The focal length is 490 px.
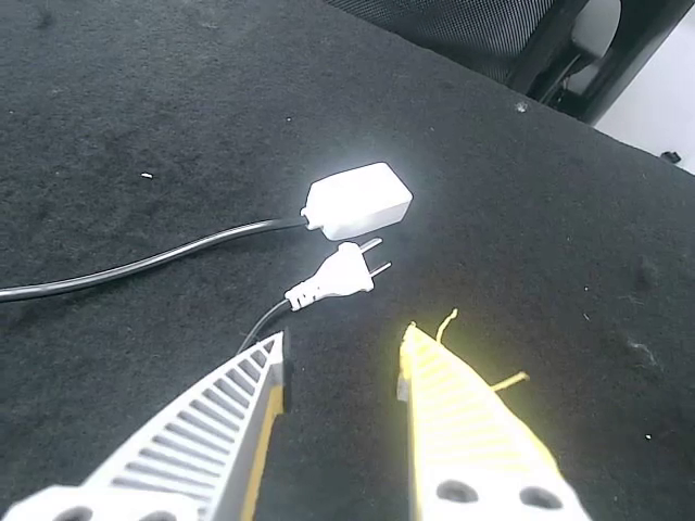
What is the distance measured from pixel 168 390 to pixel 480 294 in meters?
0.15

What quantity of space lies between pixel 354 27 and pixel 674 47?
814 mm

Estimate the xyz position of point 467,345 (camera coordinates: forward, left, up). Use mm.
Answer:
(229, -61, -42)

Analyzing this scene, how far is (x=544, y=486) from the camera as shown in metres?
0.08

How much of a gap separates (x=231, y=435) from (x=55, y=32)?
0.924 feet

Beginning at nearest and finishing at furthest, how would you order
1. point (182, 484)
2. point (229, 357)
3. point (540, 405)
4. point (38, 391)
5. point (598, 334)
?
point (182, 484) → point (38, 391) → point (229, 357) → point (540, 405) → point (598, 334)

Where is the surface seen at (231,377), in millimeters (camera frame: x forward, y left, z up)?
(105, 22, -26)

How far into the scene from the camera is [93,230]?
0.21 metres

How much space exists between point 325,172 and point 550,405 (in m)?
0.16

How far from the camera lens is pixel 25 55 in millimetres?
260

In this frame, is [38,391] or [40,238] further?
[40,238]

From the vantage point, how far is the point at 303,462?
18.0cm

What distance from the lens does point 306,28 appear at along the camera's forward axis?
348 millimetres

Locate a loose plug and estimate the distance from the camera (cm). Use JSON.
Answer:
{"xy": [335, 278], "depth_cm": 21.6}

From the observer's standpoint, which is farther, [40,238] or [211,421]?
[40,238]

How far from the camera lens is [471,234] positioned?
273mm

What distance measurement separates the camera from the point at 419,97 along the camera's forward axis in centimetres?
33.7

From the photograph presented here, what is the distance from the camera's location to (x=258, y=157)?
0.858 ft
